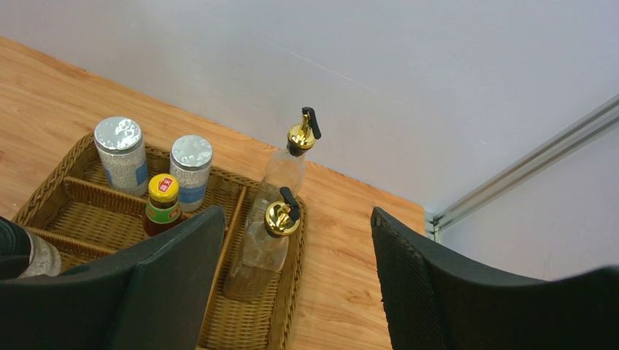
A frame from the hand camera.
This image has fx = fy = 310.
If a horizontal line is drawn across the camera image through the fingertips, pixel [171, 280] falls below it.
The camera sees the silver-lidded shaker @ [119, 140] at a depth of 41.6 centimetres.
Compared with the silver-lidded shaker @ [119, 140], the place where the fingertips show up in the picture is lower.
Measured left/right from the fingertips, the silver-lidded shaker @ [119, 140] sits 24.5 centimetres to the left.
